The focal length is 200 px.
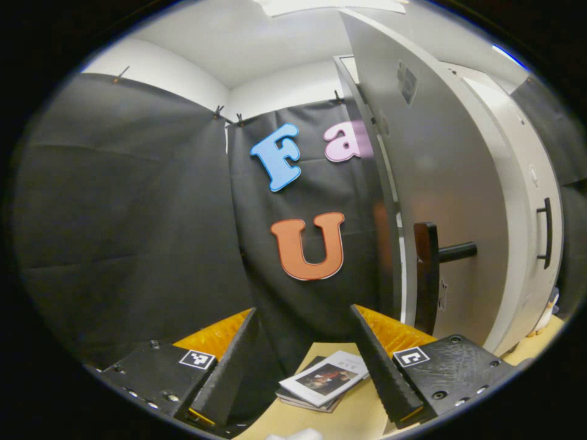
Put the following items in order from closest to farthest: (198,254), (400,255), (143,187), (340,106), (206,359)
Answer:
1. (206,359)
2. (400,255)
3. (143,187)
4. (198,254)
5. (340,106)

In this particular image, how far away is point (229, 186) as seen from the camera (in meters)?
0.87

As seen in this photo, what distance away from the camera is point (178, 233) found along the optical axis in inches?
23.17

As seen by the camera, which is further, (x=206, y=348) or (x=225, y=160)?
(x=225, y=160)

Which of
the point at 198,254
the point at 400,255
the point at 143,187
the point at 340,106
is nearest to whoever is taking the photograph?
the point at 400,255

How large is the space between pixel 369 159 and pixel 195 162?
65.7 centimetres

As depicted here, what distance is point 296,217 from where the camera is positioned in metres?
0.87

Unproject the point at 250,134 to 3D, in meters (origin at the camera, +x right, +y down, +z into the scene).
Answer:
(-0.230, -0.507, 0.914)

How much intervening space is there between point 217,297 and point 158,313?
0.27m

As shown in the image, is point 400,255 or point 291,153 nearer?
point 400,255

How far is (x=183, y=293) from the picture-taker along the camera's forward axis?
54.7 centimetres

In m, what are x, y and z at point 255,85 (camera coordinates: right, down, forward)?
(-0.363, -1.349, 1.326)

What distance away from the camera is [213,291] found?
2.175ft

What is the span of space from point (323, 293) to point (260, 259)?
1.113 feet

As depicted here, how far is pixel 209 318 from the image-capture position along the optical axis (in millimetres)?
605

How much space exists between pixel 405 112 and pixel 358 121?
23.4 centimetres

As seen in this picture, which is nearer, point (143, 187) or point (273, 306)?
point (143, 187)

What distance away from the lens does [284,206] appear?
0.88 meters

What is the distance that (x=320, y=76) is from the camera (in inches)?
44.86

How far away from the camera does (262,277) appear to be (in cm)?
87.9

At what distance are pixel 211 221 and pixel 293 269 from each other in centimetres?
42.5

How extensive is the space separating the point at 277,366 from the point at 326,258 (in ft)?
2.48

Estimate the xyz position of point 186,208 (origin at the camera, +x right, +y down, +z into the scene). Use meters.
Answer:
(-0.390, -0.048, 0.638)
